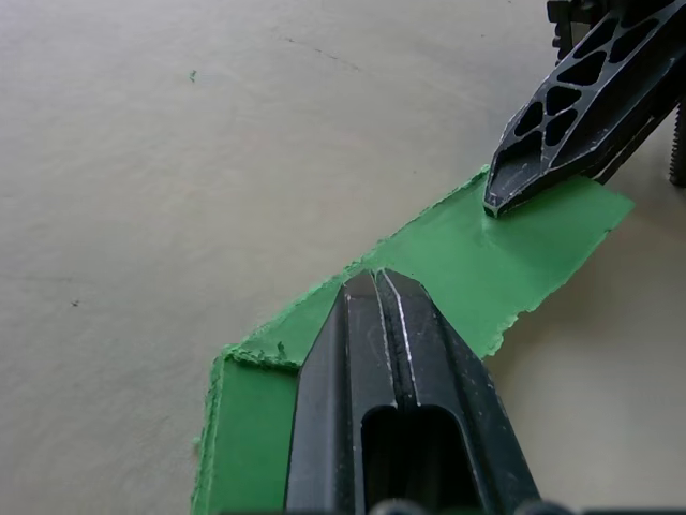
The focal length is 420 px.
Looking through the camera, the spot at pixel column 361, row 214 is about 128 millimetres away.
The depth of the spot at pixel column 520, row 215 is 126 millimetres.
Of the spot at pixel column 62, row 102 and the spot at pixel column 312, row 60, the lower depth value goes to the spot at pixel column 62, row 102.
The spot at pixel column 261, row 97 is at a depth of 144 millimetres.
From the lens, the spot at pixel column 345, row 60 is about 164 millimetres away.
Going straight from the spot at pixel column 520, row 215 to the spot at pixel column 312, row 60 covers 96 millimetres.
The spot at pixel column 344, row 170 sits 136 millimetres from the camera.
